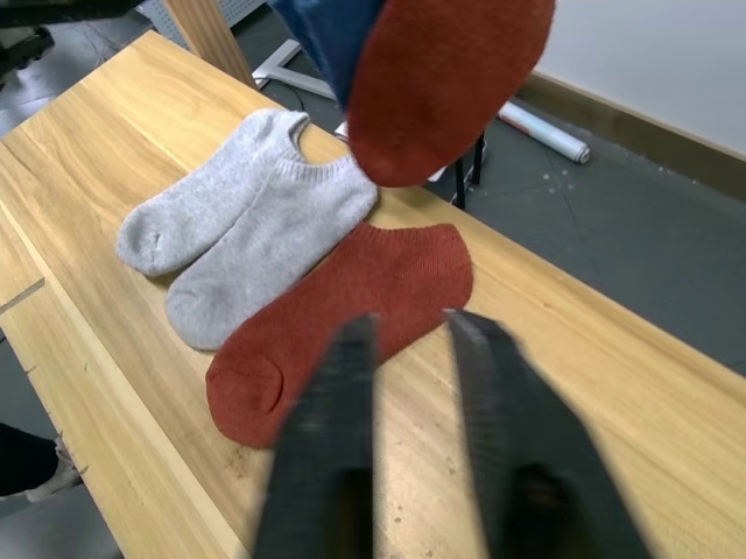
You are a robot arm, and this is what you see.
which way does the rust red sock at pixel (402, 274) need to move to get to the white tube? left or right?
Answer: right
Seen from the camera, does the light grey sock at pixel (169, 230) appear farther or closer than the white tube?
Answer: closer
Relative to the rust red sock at pixel (402, 274), is the light grey sock at pixel (169, 230) on the left or the right in the image?
Answer: left
Looking at the rust red sock at pixel (402, 274), would the white tube have to come closer to the camera or go farther from it to end up there?
Answer: closer
To get the rust red sock at pixel (402, 274) onto the white tube, is the required image direction down or up?
Answer: up
